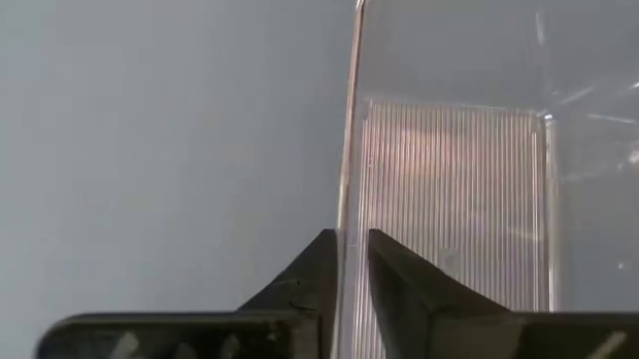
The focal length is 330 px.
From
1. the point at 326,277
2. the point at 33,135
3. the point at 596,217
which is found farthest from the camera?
the point at 33,135

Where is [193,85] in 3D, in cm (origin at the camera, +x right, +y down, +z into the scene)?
(-9.7, -7.2, 25.8)

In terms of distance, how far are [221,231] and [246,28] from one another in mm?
158

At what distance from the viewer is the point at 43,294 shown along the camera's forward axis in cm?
24.5

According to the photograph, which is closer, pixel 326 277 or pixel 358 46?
pixel 326 277

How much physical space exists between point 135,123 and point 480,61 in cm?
26.6

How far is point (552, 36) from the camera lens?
0.807 feet

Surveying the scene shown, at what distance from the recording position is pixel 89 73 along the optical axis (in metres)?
0.263

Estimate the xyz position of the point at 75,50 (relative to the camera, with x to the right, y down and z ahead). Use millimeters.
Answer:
(-194, -102, 266)

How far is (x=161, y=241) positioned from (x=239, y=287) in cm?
6.8

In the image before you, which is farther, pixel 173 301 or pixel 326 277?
pixel 173 301

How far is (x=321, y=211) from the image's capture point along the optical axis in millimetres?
242

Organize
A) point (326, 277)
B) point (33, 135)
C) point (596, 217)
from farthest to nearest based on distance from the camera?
point (33, 135) > point (596, 217) > point (326, 277)

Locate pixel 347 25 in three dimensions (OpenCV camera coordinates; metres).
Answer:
(0.022, -0.119, 0.257)

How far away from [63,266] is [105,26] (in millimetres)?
190

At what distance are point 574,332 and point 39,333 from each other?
32.6 cm

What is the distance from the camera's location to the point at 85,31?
10.54 inches

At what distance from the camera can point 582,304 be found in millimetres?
222

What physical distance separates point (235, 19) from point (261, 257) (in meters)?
0.185

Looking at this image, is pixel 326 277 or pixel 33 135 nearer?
pixel 326 277

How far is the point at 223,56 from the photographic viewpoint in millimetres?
259

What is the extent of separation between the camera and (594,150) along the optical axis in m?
0.230

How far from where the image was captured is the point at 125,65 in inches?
10.34
